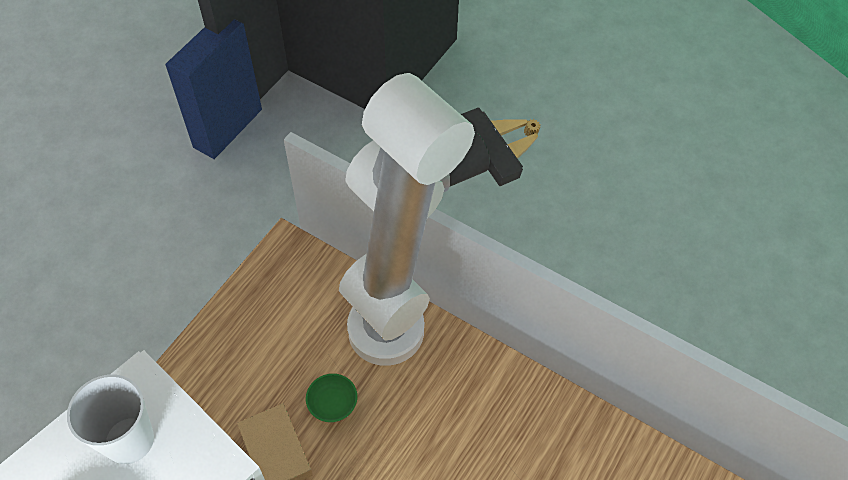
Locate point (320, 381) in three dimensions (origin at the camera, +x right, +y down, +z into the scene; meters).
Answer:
(-0.165, 0.226, 1.452)

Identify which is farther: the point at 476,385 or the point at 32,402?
the point at 32,402

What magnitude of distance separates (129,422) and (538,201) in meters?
1.86

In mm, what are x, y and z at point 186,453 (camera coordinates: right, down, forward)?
(-273, 245, 1046)

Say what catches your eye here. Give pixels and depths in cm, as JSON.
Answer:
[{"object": "box", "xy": [275, 445], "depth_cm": 138.2}]

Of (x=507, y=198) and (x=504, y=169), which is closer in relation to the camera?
(x=504, y=169)

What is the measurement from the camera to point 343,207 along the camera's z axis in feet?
5.22

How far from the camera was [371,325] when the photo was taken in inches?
54.41

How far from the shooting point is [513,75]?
3023mm

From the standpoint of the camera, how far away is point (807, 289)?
260.1 centimetres

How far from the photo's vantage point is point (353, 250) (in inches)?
66.95

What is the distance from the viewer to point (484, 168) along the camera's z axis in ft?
4.34

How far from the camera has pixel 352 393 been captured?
1445mm

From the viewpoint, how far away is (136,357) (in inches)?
43.66

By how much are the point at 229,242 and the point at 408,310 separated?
1405mm

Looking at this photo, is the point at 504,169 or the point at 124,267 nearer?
the point at 504,169

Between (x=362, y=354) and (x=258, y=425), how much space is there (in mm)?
198

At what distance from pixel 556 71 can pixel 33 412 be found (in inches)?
74.61
